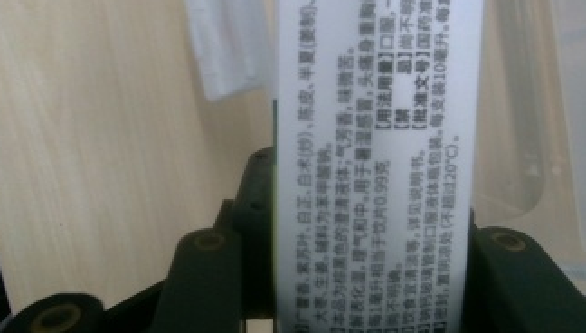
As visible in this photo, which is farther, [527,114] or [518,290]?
[527,114]

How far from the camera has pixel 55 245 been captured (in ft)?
0.919

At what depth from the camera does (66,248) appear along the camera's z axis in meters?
0.281

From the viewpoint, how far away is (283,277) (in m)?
0.067

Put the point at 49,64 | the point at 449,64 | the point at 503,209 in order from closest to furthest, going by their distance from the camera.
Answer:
1. the point at 449,64
2. the point at 49,64
3. the point at 503,209

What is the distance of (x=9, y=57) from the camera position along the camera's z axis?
261mm

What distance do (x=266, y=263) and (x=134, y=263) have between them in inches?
9.36

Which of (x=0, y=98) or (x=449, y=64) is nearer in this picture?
(x=449, y=64)

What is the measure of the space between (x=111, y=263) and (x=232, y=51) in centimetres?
18.4

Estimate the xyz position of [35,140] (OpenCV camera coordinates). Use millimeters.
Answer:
(-176, -18, 269)

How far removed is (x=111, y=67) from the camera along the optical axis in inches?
10.37

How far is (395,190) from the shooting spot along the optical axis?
0.063m

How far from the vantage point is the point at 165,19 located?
0.259 metres

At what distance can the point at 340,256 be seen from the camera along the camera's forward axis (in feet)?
0.214

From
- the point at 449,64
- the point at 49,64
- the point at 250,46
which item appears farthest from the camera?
the point at 49,64

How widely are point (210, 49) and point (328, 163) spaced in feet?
0.539

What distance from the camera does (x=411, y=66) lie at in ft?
0.195

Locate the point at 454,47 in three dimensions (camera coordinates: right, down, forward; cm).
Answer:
(2.5, -1.8, 5.9)

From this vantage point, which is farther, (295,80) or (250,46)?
(250,46)

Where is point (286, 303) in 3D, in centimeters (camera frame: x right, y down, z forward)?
(-0.1, 2.3, 6.8)

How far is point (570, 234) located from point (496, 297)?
0.955 feet

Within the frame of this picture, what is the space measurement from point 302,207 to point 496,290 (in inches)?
1.32

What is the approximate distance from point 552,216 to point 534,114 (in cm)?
7.8
